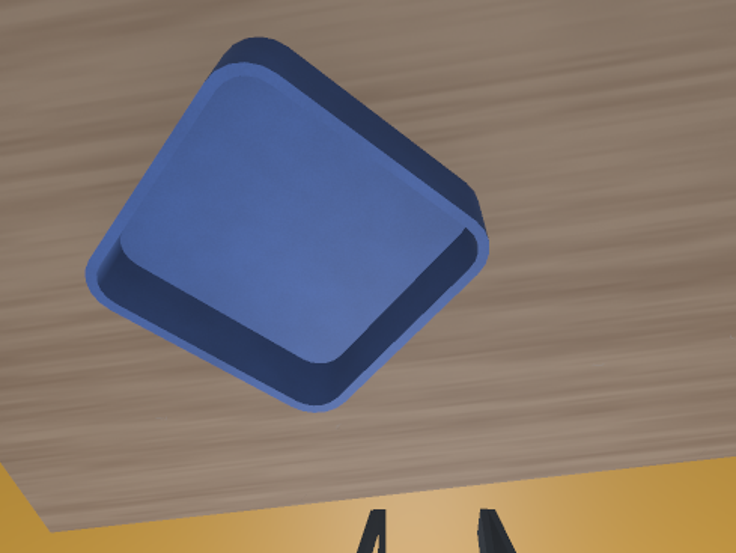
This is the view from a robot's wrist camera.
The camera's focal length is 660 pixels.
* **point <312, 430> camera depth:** 31 centimetres
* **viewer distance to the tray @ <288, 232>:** 24 centimetres
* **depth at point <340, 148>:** 23 centimetres
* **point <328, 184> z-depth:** 23 centimetres
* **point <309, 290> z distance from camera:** 26 centimetres
